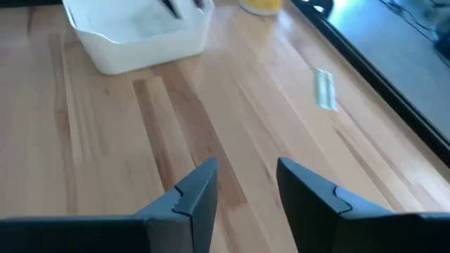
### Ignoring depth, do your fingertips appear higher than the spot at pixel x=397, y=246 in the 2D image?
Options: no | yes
yes

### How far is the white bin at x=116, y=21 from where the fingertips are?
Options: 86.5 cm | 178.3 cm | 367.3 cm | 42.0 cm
42.0 cm

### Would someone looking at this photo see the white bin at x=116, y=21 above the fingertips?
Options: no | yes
yes

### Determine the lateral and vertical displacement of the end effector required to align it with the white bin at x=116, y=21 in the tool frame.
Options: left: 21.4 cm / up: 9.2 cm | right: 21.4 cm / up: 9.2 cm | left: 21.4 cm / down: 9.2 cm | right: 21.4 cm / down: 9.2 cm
left: 21.4 cm / up: 9.2 cm

